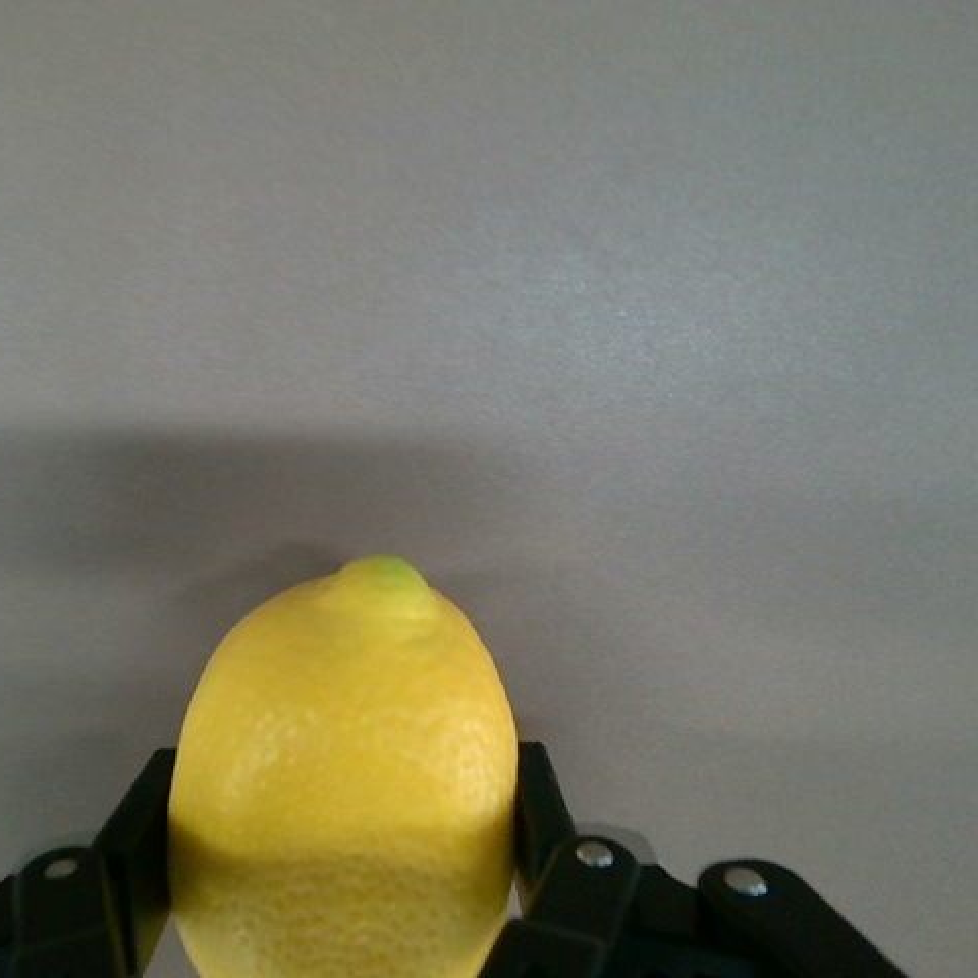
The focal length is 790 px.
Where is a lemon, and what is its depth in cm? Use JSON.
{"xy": [347, 765], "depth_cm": 12.5}
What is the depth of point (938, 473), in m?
0.176
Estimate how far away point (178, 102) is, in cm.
16.9
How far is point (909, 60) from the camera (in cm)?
16.7
